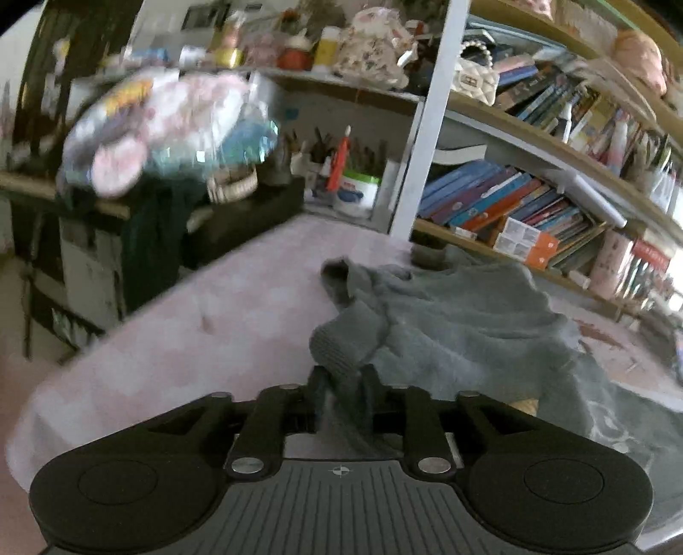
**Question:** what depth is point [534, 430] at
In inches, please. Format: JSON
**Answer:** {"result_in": 2.6}

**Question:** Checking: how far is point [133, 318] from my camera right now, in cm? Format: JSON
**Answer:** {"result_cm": 20.1}

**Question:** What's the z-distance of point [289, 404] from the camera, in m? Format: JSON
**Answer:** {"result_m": 0.091}

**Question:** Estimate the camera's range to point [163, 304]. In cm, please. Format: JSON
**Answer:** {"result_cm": 23.0}

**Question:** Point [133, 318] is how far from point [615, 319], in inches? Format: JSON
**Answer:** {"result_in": 38.4}

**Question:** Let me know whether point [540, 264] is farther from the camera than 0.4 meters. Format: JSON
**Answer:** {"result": true}

